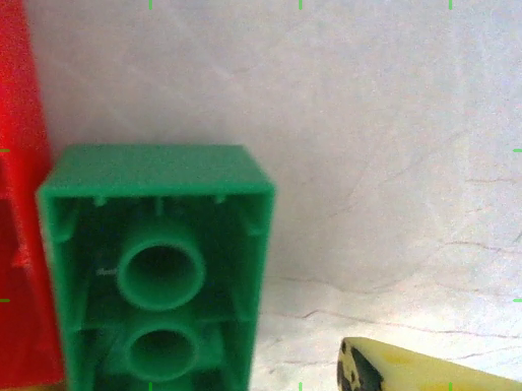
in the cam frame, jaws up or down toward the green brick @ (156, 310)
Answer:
up
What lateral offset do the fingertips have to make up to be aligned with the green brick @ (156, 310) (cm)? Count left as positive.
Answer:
+0.9
